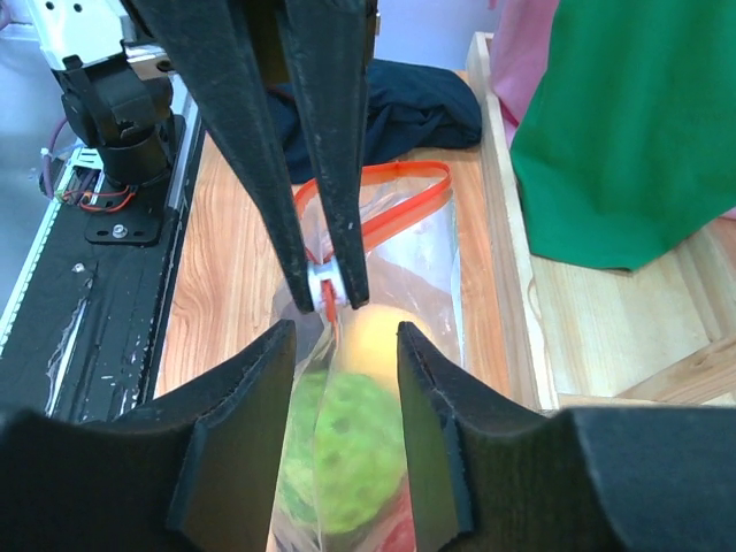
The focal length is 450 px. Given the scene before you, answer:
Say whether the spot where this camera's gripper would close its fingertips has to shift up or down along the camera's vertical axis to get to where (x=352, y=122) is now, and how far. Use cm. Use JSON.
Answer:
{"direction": "up", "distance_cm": 5.5}

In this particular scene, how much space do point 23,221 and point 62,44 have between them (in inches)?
7.93

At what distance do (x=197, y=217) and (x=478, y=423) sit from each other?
467mm

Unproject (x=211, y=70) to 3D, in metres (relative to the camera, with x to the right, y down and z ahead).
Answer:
(-0.032, -0.042, 0.093)

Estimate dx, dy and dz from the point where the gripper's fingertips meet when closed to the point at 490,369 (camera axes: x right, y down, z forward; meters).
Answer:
(0.125, 0.071, 0.272)

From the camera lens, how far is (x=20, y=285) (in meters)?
0.412

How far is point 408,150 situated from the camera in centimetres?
54.4

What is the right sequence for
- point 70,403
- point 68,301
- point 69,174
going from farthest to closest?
point 69,174
point 68,301
point 70,403

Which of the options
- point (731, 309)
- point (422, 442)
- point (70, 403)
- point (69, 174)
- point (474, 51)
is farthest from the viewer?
point (474, 51)

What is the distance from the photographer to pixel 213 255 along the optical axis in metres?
0.457

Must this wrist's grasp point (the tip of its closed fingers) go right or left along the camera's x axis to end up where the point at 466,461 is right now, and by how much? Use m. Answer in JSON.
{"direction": "right", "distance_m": 0.018}

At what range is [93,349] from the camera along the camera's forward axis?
0.390m

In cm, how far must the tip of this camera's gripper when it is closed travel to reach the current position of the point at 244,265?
32.9

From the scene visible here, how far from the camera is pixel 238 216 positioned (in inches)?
19.24

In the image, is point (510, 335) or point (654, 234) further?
point (654, 234)

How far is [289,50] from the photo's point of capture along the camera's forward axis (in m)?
0.094

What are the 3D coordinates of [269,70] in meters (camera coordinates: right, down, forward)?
(-0.022, -0.046, 0.101)

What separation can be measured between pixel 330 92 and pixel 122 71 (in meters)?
0.370

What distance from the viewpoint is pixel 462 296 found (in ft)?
1.516

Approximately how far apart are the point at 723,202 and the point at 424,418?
1.754ft

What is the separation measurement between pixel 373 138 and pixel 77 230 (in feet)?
1.089

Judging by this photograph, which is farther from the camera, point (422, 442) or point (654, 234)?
point (654, 234)

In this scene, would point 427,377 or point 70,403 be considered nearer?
point 427,377

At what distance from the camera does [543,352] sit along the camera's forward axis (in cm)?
37.8

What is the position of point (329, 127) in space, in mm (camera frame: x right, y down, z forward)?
(-8, -34, 103)

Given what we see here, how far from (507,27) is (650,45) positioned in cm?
17.8

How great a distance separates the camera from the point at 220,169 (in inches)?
20.60
